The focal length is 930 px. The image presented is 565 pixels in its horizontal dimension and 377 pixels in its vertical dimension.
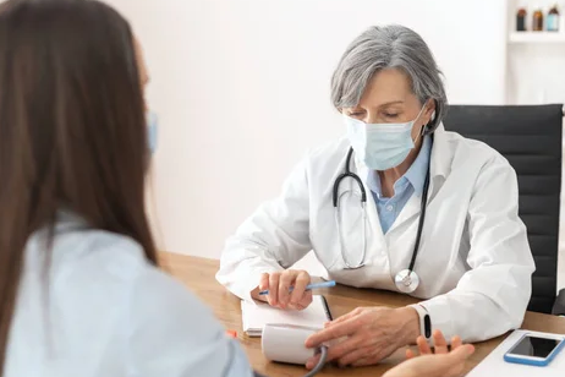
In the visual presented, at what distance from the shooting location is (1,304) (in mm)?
901

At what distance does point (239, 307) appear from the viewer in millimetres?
1850

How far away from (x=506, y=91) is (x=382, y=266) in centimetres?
154

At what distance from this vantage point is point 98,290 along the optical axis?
35.7 inches

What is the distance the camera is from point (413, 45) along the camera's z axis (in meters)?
1.98

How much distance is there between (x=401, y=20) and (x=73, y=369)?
2.70 m

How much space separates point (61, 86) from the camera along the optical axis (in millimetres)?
899

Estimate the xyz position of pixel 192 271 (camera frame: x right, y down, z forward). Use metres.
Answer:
(-0.21, 0.19, 2.17)

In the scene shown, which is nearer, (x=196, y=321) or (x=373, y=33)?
(x=196, y=321)

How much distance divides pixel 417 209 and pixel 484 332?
16.1 inches

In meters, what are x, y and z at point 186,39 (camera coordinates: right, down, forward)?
(-0.38, -0.59, 3.66)

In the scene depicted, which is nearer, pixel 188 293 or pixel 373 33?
pixel 188 293

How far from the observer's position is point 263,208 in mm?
2170

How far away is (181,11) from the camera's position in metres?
3.65

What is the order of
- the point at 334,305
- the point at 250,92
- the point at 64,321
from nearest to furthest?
the point at 64,321, the point at 334,305, the point at 250,92

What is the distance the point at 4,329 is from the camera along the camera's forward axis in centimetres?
90

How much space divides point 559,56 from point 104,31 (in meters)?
2.63

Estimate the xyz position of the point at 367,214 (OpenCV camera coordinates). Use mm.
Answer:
(185, 57, 2021)

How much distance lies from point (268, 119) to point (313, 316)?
2.00 m

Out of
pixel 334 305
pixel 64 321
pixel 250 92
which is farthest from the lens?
pixel 250 92

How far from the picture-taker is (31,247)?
3.03ft

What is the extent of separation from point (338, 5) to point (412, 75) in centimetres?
159

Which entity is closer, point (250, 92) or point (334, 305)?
point (334, 305)
